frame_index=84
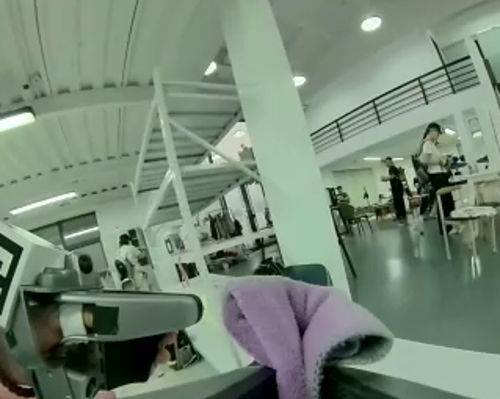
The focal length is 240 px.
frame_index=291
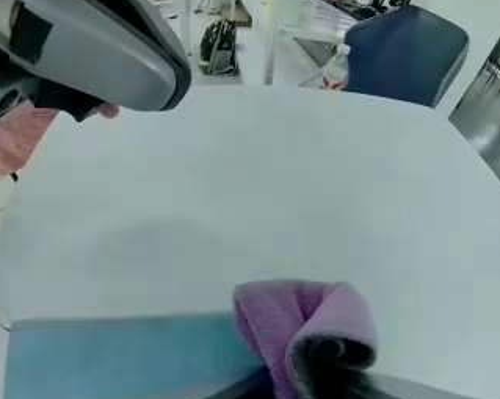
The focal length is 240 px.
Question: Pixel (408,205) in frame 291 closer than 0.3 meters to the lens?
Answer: Yes.

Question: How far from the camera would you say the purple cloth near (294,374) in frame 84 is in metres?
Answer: 0.08

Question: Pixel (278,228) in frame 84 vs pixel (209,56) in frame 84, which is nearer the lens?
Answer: pixel (278,228) in frame 84

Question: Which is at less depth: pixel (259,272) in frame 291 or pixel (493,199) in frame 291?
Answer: pixel (259,272) in frame 291

